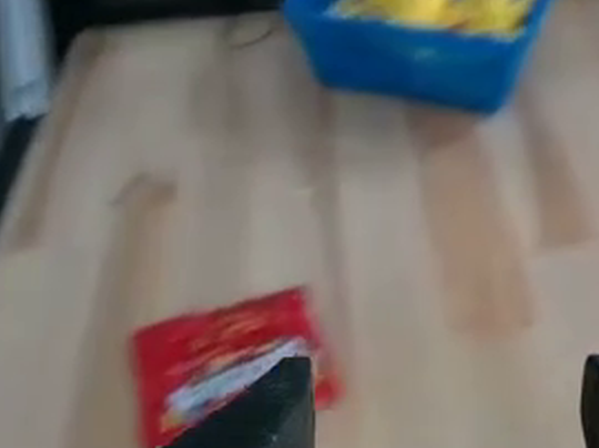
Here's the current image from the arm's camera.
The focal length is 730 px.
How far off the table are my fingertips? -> roughly 6.6 inches
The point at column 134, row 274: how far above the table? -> roughly 0.0 inches
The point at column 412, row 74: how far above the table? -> roughly 0.9 inches
